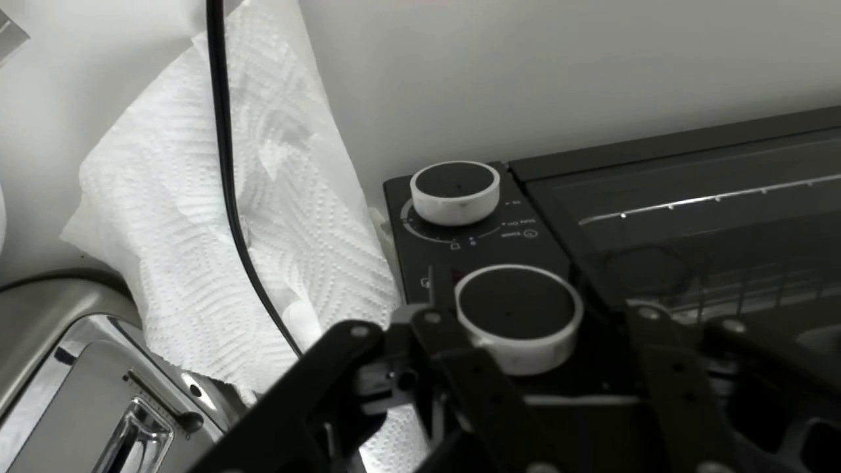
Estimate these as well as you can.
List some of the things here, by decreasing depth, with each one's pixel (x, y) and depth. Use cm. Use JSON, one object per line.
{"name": "white paper towel", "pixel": [152, 207], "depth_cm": 25.3}
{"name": "black power cord", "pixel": [222, 117], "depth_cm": 25.2}
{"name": "silver metal toaster", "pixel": [81, 389], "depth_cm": 23.6}
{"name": "black toaster oven", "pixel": [737, 226], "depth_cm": 22.4}

